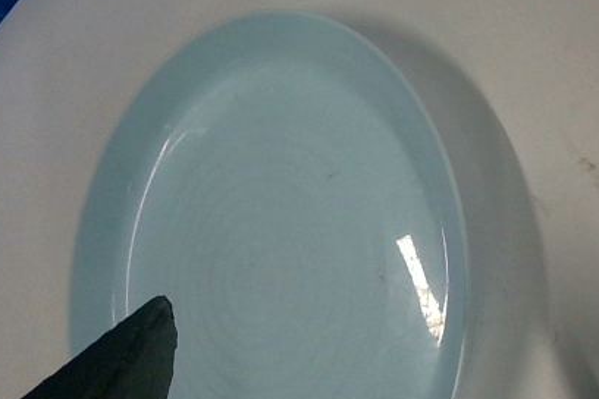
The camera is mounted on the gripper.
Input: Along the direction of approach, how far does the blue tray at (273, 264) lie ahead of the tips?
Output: 8.7 cm
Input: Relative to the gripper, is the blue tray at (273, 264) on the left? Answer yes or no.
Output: yes
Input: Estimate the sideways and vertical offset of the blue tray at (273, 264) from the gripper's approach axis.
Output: left 4.3 cm and down 5.6 cm
